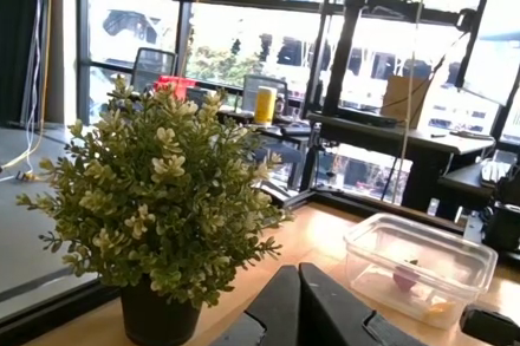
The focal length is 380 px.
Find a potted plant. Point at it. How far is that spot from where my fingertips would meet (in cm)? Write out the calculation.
Where the fingertips would meet: pixel (296, 283), depth ≈ 11.0 cm
Potted plant: pixel (157, 213), depth ≈ 24.7 cm
Forward = object depth - fingertip depth = 24.7 - 11.0 = 13.7 cm
Right of the fingertips ≈ -7.7 cm
Down from the fingertips ≈ -2.1 cm
Total distance = √(forward² + right² + down²) = √(13.7² + (-7.7)² + (-2.1)²) = 15.9 cm
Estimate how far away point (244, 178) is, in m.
0.275
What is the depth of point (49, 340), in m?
0.318
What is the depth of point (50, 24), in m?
3.824
